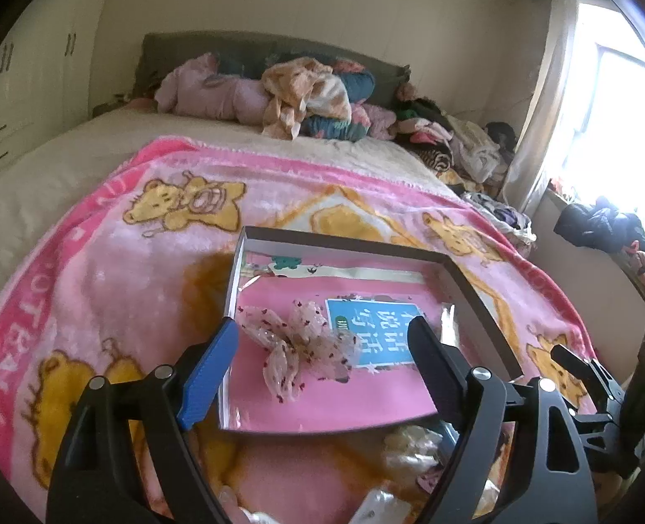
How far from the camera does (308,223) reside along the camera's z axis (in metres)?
0.404

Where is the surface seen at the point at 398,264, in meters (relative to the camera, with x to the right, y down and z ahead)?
(0.111, 0.004, 0.361)

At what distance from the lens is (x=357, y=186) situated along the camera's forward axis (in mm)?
601

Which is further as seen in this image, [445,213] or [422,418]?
[445,213]

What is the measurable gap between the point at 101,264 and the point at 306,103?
1.018 metres

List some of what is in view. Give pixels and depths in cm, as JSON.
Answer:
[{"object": "shallow grey cardboard tray", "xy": [343, 243], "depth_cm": 33.2}, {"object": "blue printed booklet", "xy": [374, 332], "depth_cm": 25.9}]

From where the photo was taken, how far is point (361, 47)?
152.6cm

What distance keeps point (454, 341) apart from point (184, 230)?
1.220ft

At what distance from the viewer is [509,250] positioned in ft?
1.732

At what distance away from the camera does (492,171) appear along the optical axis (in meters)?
1.407

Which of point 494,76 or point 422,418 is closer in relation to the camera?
point 422,418

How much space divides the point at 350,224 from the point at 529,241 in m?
1.311

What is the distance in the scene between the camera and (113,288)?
0.669 feet

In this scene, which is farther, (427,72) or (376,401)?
(427,72)

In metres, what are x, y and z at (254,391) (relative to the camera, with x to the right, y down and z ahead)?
(-0.054, 0.104, 0.180)

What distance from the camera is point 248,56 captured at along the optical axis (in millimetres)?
1333

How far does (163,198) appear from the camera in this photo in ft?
1.204

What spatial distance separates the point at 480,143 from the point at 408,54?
40.19 inches
